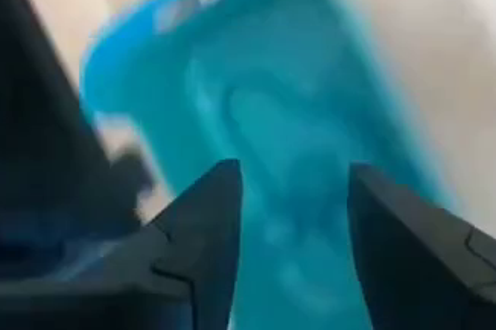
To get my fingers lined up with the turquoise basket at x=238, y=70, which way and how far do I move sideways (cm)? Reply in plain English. With respect to the gripper tips, the lateral displacement of the turquoise basket at x=238, y=70 is 1.7 centimeters left.
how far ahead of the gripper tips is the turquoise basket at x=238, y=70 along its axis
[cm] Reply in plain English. Counting only the direction the gripper points, the turquoise basket at x=238, y=70 is ahead of the jaw tips by 11.0 centimeters.
